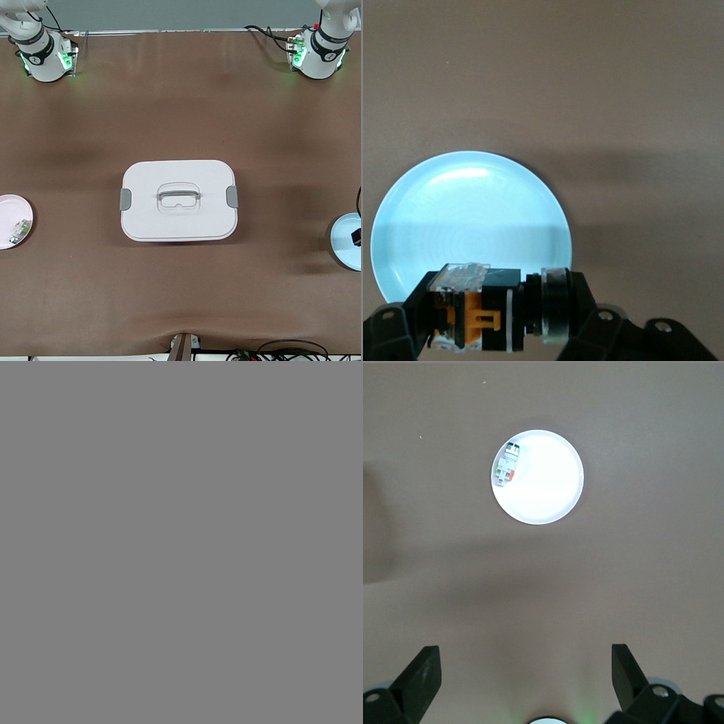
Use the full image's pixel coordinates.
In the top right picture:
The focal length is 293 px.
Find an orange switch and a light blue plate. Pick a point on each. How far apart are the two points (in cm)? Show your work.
Orange switch: pixel (483, 313), depth ≈ 12.4 cm
Light blue plate: pixel (467, 218), depth ≈ 27.4 cm
Offset in the image plane ≈ 4.1 cm
Depth offset = 27.4 - 12.4 = 15.0 cm
Distance = sqrt(offset in the image plane^2 + depth offset^2) = sqrt(4.1^2 + 15.0^2) = 15.6 cm
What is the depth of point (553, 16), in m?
0.269
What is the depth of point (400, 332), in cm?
9.7
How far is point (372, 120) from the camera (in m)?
0.277
